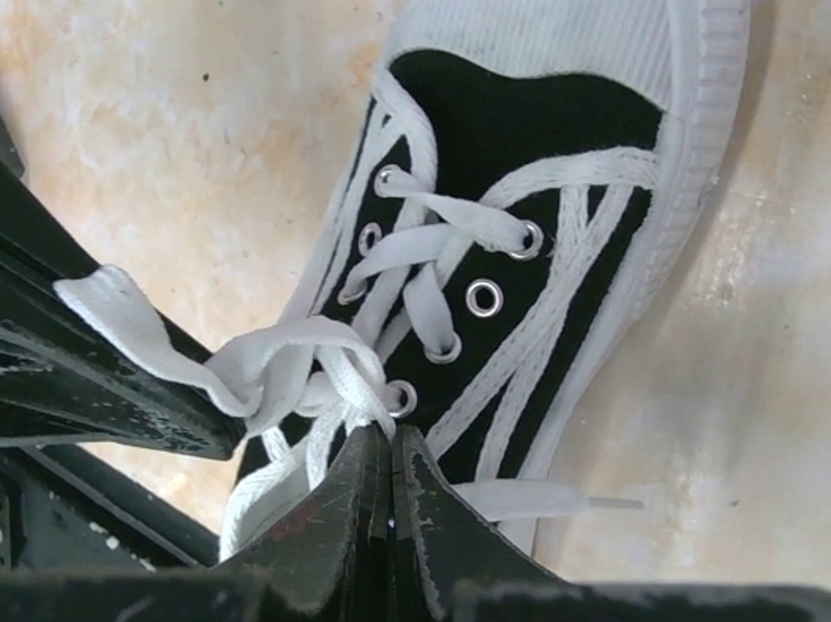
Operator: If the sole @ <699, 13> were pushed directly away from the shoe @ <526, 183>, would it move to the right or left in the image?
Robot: right
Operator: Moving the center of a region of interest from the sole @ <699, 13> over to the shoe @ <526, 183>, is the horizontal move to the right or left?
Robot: left
